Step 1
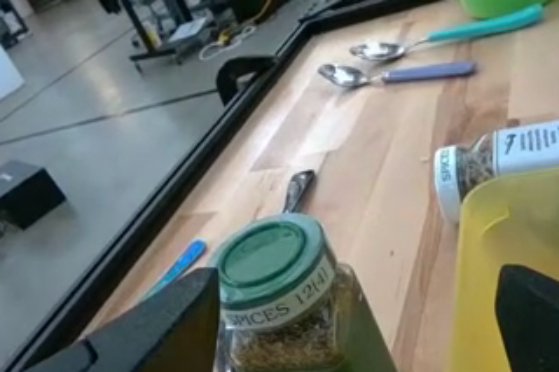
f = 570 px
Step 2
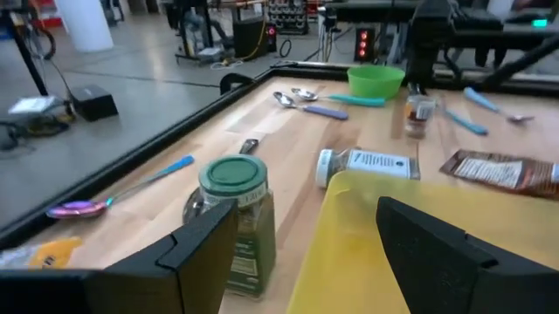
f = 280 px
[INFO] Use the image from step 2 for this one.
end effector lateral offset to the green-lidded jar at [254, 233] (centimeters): 2.9 left
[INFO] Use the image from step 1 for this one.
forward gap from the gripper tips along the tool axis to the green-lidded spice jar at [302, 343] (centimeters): 6.7
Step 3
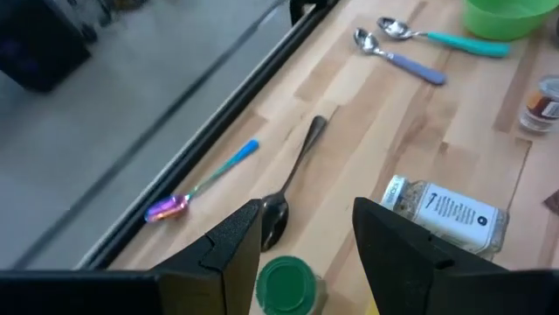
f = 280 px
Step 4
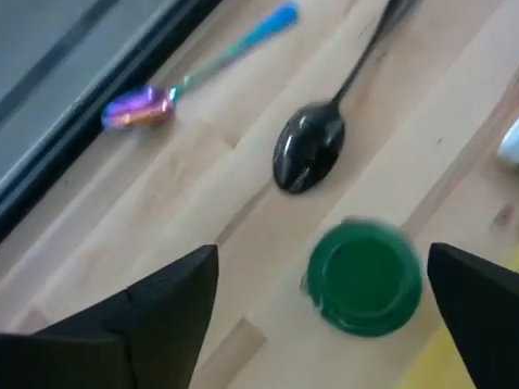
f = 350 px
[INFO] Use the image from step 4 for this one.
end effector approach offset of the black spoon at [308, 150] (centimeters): 14.4
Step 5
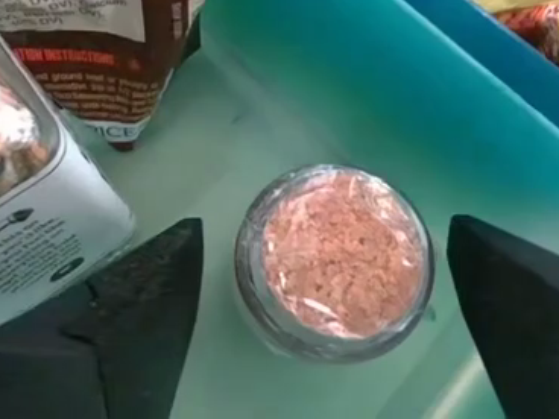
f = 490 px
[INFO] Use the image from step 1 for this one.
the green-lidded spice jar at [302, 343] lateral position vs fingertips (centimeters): 1.2 left
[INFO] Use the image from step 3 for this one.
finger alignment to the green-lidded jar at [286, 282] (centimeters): 0.7 left / 9.9 down
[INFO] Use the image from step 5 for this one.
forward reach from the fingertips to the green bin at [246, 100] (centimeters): 5.9
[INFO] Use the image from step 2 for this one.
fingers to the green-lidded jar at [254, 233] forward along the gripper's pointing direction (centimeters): 6.4
